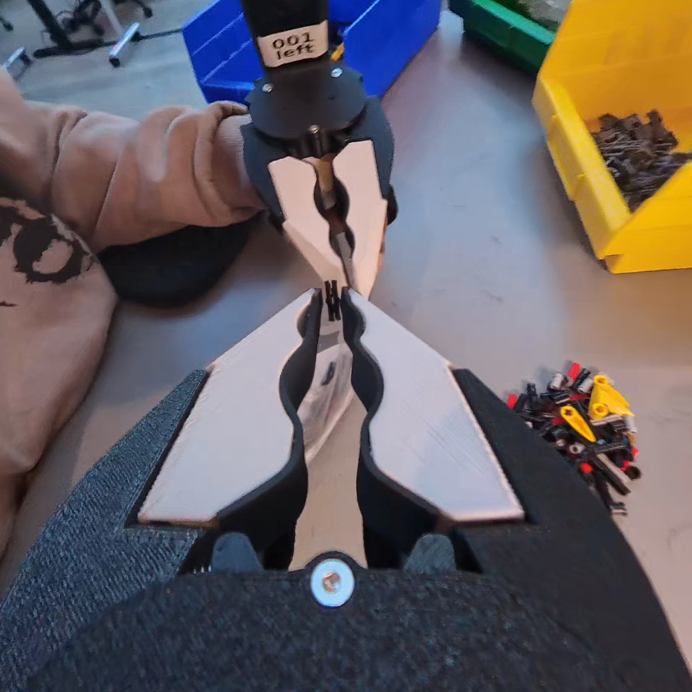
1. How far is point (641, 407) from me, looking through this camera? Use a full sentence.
From the viewpoint of this photo, point (641, 407) is 24.1 cm away.
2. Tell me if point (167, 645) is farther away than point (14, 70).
Nope
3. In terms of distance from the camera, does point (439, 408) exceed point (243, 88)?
Nope
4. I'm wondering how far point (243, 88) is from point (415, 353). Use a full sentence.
As the crow flies, point (415, 353) to point (243, 88) is 43.8 cm.
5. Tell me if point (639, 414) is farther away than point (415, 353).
Yep
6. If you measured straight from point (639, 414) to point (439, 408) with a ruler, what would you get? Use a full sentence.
distance from point (639, 414) to point (439, 408) is roughly 22.0 cm
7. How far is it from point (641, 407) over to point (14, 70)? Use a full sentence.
Between point (641, 407) and point (14, 70), the distance is 400.7 cm.
